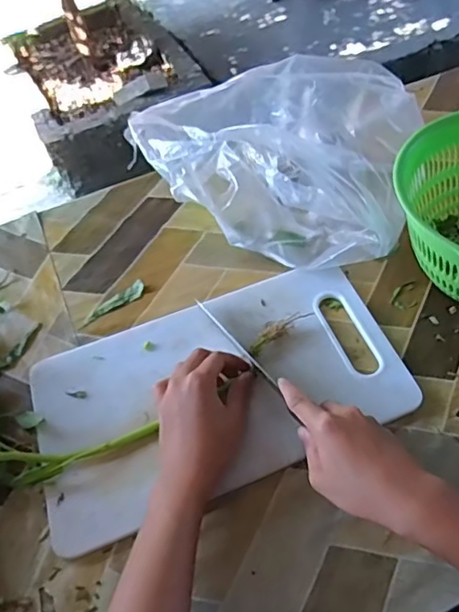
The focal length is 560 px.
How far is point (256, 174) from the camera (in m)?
0.547
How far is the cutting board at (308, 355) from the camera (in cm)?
52.5
